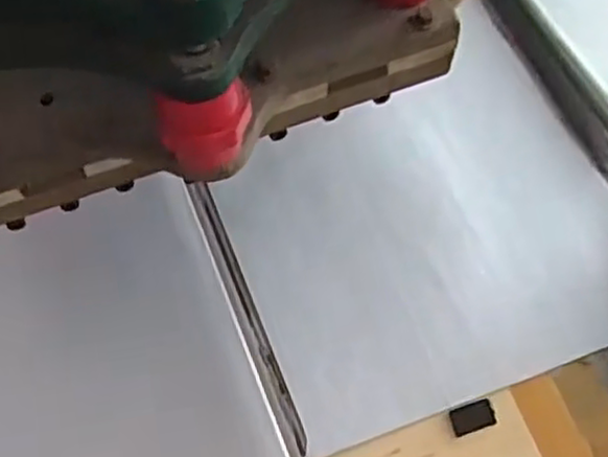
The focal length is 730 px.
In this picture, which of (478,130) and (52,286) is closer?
(52,286)

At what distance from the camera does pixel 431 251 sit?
16.87 inches

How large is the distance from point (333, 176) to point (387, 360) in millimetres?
118

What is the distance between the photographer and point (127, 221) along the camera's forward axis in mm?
405

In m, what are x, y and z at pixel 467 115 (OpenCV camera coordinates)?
(0.100, -0.070, 0.464)

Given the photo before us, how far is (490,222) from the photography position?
43.7 cm

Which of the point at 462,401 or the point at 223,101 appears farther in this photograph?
the point at 462,401

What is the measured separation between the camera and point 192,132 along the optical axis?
284 millimetres

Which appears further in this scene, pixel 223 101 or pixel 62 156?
pixel 62 156

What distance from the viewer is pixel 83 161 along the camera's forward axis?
32.2 cm

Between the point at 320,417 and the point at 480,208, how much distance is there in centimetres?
15.8

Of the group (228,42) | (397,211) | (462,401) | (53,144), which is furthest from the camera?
(397,211)

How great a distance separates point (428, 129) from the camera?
0.459m

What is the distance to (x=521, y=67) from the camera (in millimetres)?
487

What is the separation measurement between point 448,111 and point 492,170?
0.046 m

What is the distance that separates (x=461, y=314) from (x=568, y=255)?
7.0cm

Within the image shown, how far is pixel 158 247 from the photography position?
0.407 metres

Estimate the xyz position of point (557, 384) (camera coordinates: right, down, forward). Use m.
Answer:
(0.133, 0.083, 0.397)

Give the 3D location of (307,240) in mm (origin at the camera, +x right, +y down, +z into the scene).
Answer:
(2, 7, 431)

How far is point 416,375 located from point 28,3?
0.863 ft

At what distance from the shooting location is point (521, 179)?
1.475ft

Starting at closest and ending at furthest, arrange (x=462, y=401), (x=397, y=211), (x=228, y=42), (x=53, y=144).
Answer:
1. (x=228, y=42)
2. (x=53, y=144)
3. (x=462, y=401)
4. (x=397, y=211)

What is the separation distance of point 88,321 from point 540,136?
0.294m
